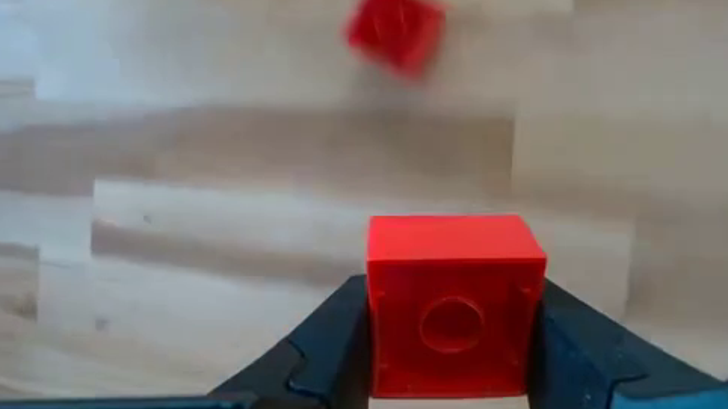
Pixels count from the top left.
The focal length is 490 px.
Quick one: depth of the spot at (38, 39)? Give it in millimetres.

I'd say 306 mm.

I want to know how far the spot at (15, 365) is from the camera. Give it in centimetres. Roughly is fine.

Close to 32 cm.

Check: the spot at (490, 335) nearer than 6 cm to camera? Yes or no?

No

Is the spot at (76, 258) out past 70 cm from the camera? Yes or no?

No

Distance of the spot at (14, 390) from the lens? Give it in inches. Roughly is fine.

13 in or so.

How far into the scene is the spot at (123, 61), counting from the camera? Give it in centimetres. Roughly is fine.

Somewhere near 28 cm.

